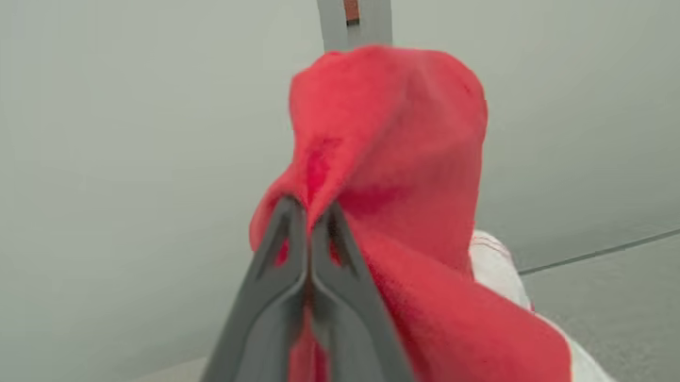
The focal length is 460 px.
I'm trying to figure out if the spot at (243, 10) or the spot at (140, 208) is closer to the camera. Which?
=> spot at (243, 10)
I'm trying to figure out if the spot at (594, 62) or the spot at (103, 76) is closer to the camera. Which?
=> spot at (103, 76)
I'm trying to figure out if the spot at (660, 286) or the spot at (573, 229) is closer to the camera. Which?
=> spot at (660, 286)
Estimate how far from the lens the spot at (264, 155) is. (Unit: cm) Number only.
=> 57.4
Give me the direct distance from the spot at (594, 62) to the spot at (573, 229). (Unit: cm) Number only.
=> 27.2
